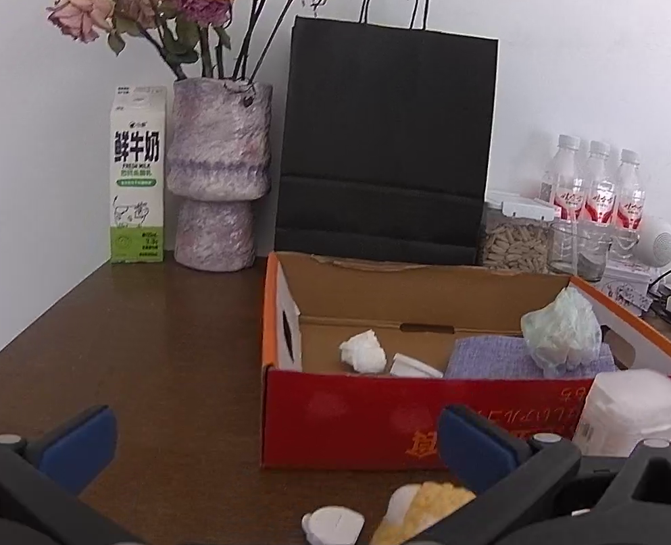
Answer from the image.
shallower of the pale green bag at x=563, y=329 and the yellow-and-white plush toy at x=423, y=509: the yellow-and-white plush toy
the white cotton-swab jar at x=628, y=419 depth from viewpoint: 24 cm
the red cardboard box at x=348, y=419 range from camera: 28 cm
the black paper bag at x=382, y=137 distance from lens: 59 cm
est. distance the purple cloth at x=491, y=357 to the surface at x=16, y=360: 40 cm
